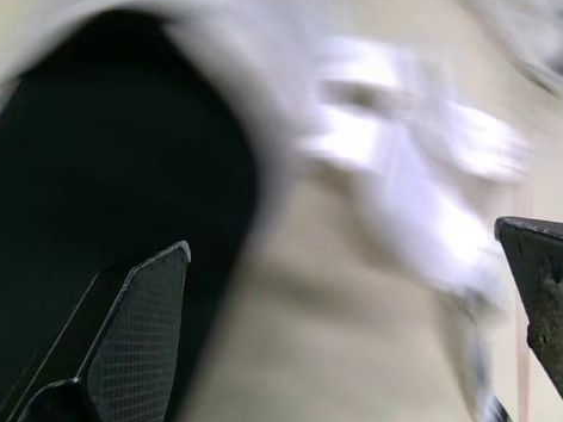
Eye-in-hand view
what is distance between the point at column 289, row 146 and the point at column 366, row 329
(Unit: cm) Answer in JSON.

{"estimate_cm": 8.6}

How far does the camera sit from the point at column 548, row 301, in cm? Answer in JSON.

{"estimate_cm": 8.0}

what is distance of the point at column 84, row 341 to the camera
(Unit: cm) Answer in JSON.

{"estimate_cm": 6.5}

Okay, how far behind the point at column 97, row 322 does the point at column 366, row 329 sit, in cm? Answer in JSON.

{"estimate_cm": 12.1}

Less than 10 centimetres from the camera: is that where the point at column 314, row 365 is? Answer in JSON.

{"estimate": false}

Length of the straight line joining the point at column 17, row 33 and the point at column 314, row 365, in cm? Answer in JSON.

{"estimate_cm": 14.3}

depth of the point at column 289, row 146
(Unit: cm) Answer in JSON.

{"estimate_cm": 15.4}

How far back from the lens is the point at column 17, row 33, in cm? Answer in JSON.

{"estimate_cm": 13.5}

